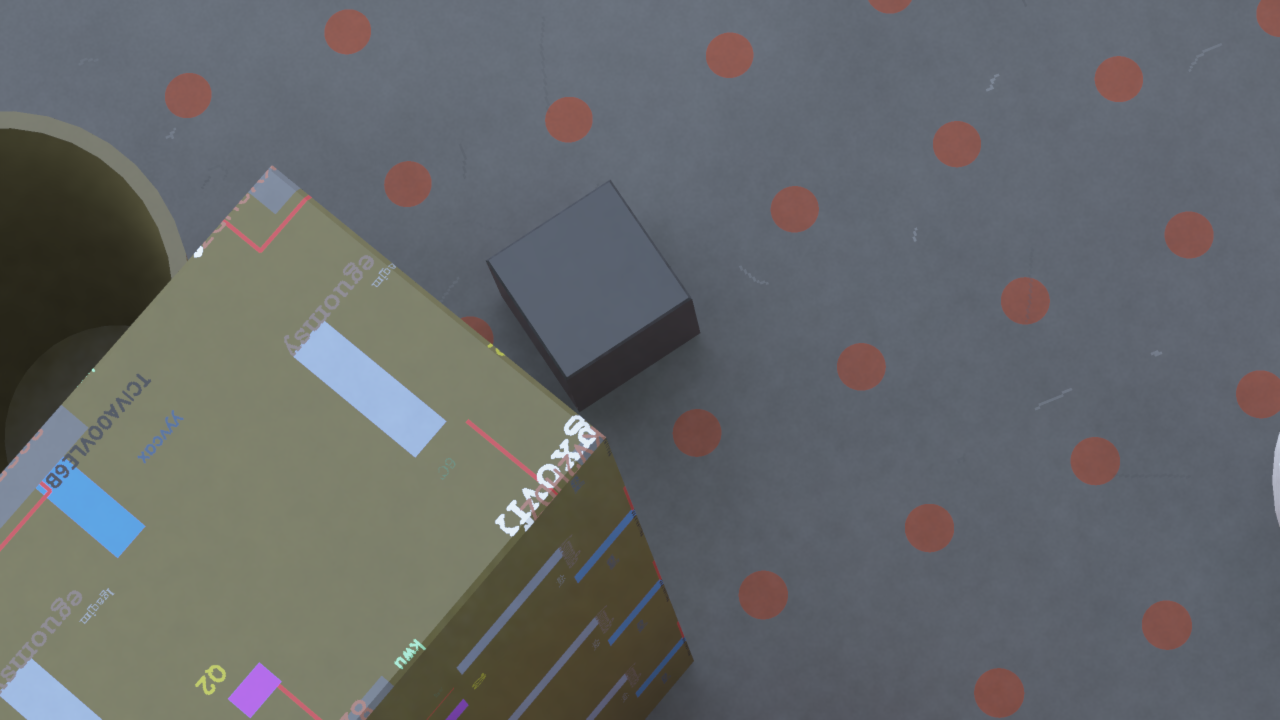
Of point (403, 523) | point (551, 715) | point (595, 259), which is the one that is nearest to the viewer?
point (403, 523)

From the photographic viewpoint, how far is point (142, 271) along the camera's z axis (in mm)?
683

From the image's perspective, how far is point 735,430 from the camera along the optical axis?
0.71 m

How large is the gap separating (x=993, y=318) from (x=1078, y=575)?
0.05 meters

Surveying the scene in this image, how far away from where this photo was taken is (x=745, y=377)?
71.5cm

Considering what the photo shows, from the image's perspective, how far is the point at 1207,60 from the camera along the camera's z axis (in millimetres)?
723

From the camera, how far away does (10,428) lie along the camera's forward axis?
0.72 m

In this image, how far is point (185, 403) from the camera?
1.676ft

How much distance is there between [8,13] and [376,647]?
28.0cm

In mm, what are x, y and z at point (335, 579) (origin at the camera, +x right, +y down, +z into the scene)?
(-41, 30, 504)

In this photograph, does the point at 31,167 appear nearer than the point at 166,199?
Yes

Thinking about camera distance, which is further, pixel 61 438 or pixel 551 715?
pixel 551 715

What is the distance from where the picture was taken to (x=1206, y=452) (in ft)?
2.31

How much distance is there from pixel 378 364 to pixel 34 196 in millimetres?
168

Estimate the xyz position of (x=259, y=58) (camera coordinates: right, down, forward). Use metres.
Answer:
(-0.075, -0.060, 0.737)

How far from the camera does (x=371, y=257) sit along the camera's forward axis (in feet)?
1.69

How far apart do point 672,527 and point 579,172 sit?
2.88 inches
